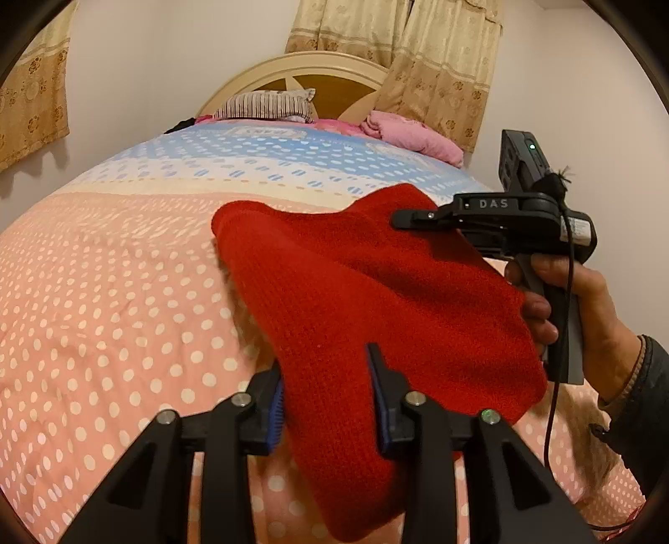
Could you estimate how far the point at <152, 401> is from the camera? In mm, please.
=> Close to 118 mm.
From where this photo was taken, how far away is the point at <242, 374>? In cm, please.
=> The depth is 15.0 cm.
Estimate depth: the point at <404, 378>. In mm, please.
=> Roughly 95 mm.
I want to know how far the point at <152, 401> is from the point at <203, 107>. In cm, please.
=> roughly 223.7 cm
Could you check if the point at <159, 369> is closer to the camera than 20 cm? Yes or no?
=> Yes.
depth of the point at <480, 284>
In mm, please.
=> Approximately 158 mm.
